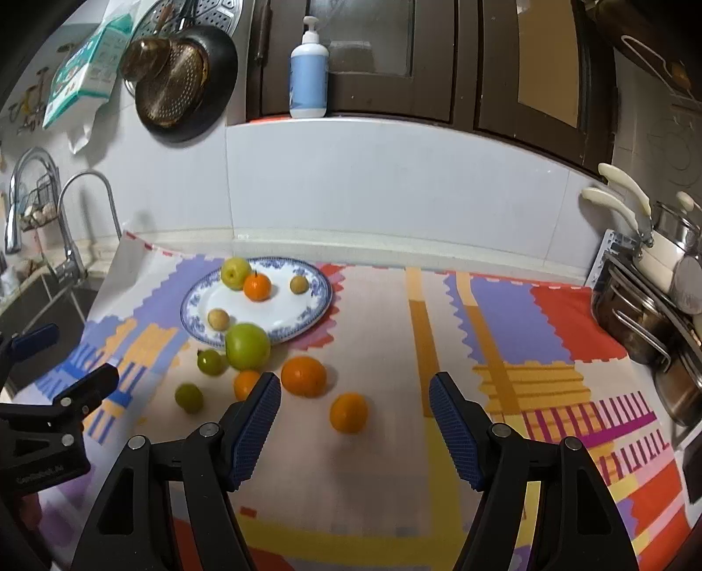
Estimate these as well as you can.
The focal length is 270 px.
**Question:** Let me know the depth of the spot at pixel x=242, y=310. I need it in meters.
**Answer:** 0.348

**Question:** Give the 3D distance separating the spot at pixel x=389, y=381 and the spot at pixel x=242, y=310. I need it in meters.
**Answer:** 0.217

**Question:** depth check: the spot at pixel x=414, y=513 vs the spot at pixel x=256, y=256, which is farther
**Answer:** spot at pixel x=256, y=256

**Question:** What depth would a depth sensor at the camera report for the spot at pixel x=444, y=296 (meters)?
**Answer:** 0.406

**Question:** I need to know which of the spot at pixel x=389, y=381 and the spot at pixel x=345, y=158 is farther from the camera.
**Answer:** spot at pixel x=345, y=158

